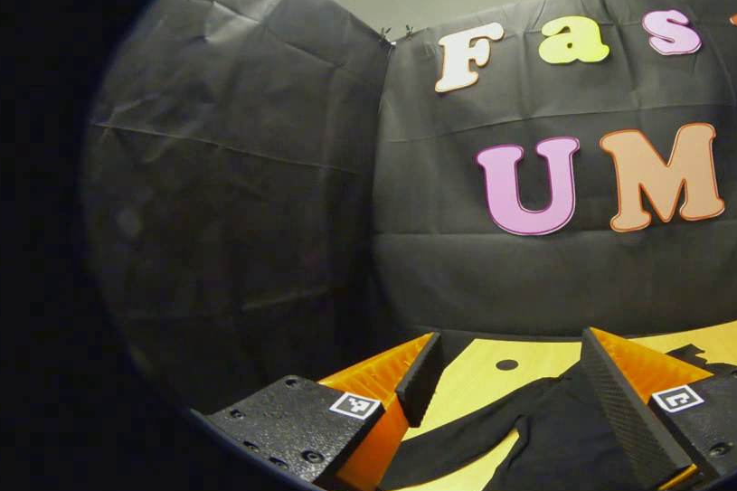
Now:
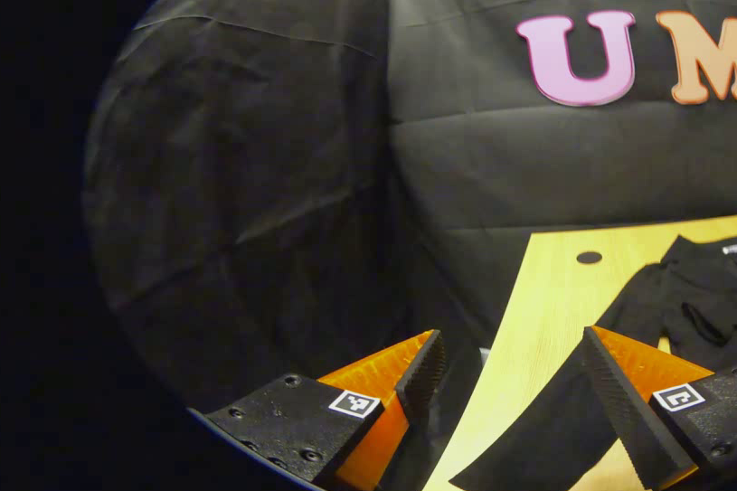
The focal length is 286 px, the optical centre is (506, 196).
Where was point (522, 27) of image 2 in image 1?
[481, 156]
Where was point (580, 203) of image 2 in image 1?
[521, 319]
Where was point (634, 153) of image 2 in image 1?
[572, 278]
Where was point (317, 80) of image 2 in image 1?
[307, 199]
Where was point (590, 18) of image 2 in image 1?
[539, 147]
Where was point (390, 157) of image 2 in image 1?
[371, 261]
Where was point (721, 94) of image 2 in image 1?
[666, 217]
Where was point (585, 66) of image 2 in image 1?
[531, 197]
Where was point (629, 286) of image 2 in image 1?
[515, 393]
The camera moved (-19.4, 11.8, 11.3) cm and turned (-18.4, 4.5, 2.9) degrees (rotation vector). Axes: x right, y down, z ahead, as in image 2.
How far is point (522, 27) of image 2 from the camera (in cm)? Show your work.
Same point in image 1: (481, 156)
Lens distortion: too large to triangulate
Depth: about 64.0 cm
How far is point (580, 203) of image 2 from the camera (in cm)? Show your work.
Same point in image 1: (521, 319)
Lens distortion: too large to triangulate
Depth: about 71.4 cm
